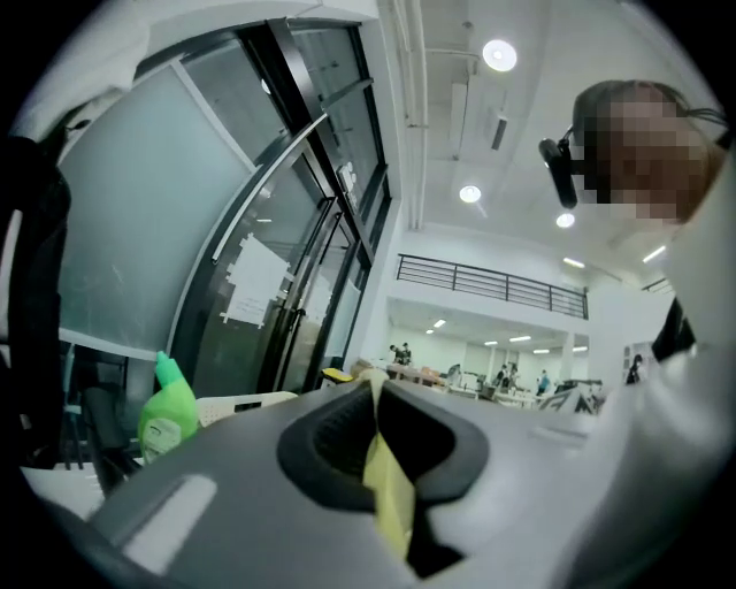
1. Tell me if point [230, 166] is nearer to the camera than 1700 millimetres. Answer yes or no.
Yes
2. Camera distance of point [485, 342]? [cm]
Around 480.4 centimetres
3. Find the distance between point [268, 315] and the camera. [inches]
Around 50.0 inches
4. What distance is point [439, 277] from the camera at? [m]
Around 4.472 metres
